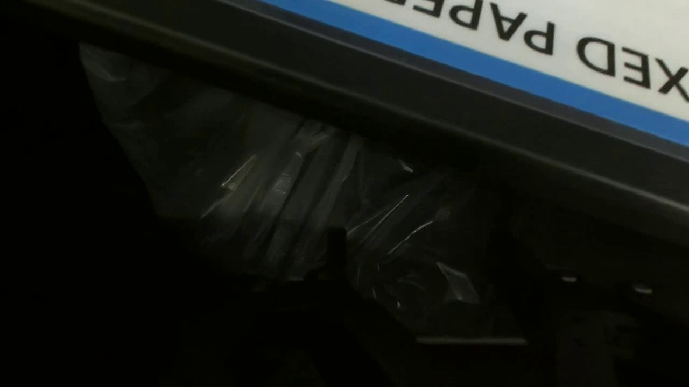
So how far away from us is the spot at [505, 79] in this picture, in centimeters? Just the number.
13.3
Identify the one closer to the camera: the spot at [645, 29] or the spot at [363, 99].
spot at [363, 99]
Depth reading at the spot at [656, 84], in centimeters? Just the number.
14.3
